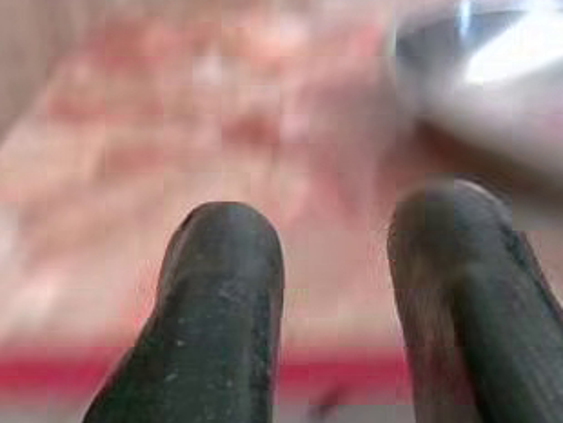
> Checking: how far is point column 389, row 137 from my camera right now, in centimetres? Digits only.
28.0
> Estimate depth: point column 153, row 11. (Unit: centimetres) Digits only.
44.3
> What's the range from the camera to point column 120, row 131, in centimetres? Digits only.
29.4
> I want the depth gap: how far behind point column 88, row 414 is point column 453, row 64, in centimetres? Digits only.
23.6
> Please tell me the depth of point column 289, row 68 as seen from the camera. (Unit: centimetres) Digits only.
34.6
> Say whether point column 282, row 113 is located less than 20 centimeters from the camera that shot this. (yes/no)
No.
